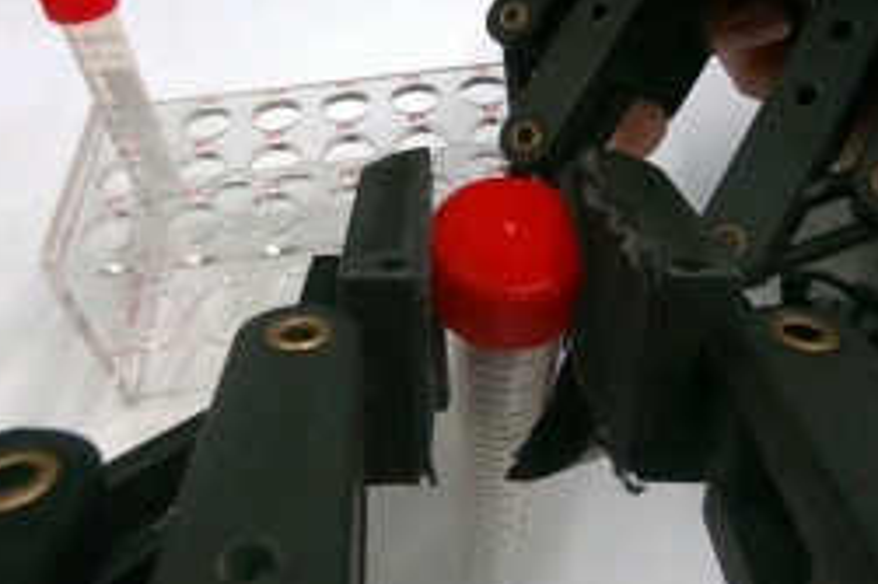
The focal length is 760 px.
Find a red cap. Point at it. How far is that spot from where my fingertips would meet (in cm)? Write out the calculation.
Where the fingertips would meet: at (498, 240), depth ≈ 11.4 cm
Red cap: at (508, 267), depth ≈ 9.4 cm
Ahead = object depth - fingertip depth = 9.4 - 11.4 = -2.0 cm
Right of the fingertips ≈ 0.0 cm
Down from the fingertips ≈ 0.2 cm
Distance = sqrt(ahead^2 + right^2 + down^2) = sqrt((-2.0)^2 + 0.0^2 + 0.2^2) = 2.0 cm
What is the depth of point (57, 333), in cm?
28.6
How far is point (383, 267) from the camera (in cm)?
7.7
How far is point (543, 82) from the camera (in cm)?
12.7
